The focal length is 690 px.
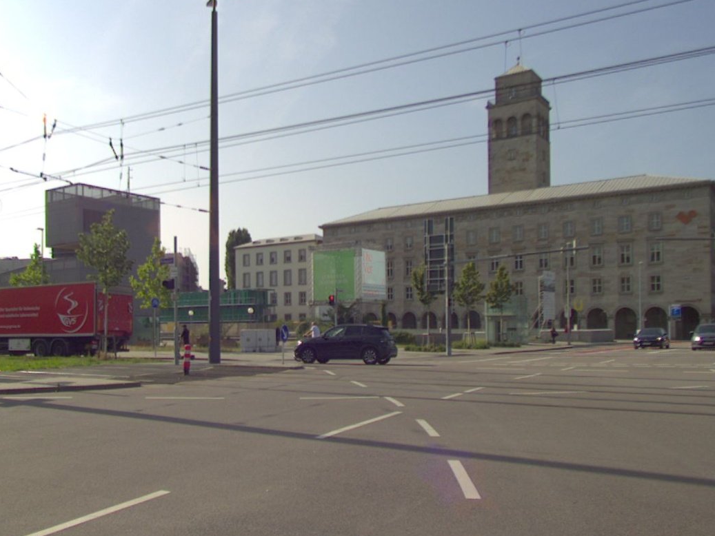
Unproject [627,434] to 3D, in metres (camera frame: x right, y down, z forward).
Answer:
(3.29, 2.03, 9.19)

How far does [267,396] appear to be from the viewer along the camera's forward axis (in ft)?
44.2

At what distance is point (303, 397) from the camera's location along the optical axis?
529 inches

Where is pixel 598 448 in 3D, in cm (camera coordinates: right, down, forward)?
(263, 196, 815)

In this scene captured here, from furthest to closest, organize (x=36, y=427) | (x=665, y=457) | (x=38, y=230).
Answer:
(x=38, y=230), (x=36, y=427), (x=665, y=457)

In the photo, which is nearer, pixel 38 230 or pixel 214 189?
pixel 214 189

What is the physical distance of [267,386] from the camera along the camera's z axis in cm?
1579

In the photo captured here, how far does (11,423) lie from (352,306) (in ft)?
170

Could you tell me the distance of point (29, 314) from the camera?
105 ft

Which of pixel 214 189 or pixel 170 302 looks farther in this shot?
pixel 170 302

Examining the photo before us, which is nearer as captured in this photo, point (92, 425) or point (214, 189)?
point (92, 425)

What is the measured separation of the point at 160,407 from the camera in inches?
447

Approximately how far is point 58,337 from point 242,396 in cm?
2136

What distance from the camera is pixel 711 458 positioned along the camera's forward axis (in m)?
7.68

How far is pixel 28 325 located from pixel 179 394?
2246cm

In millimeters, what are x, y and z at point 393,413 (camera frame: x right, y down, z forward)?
(542, 2229, 10994)

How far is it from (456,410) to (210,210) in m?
17.1

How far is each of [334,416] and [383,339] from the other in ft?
51.8

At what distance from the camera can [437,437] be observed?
28.8 feet

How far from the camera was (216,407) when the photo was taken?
37.8ft

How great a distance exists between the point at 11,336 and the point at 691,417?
31159 mm

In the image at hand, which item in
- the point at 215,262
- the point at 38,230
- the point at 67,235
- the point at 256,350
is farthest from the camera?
the point at 67,235

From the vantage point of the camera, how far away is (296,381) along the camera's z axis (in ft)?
56.4
